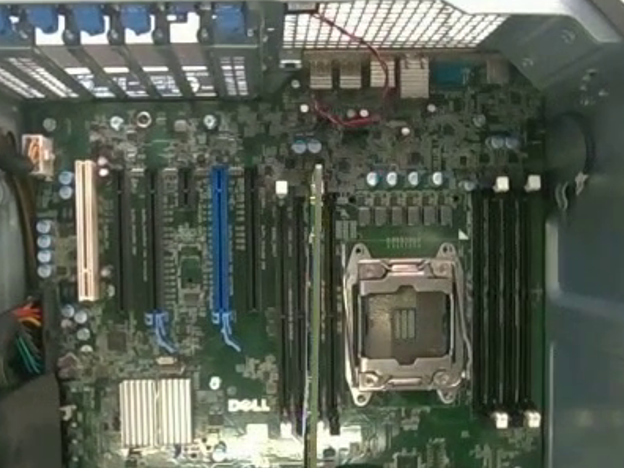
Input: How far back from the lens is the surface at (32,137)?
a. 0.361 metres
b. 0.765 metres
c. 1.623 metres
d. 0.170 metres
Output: a. 0.361 metres
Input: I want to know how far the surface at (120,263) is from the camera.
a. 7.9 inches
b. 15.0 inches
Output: b. 15.0 inches
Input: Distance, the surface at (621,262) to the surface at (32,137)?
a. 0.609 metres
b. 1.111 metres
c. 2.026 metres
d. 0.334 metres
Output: d. 0.334 metres
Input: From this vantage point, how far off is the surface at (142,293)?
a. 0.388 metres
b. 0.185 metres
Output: a. 0.388 metres
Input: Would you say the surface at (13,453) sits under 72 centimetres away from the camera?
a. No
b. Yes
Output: b. Yes
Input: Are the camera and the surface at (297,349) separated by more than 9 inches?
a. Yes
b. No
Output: a. Yes
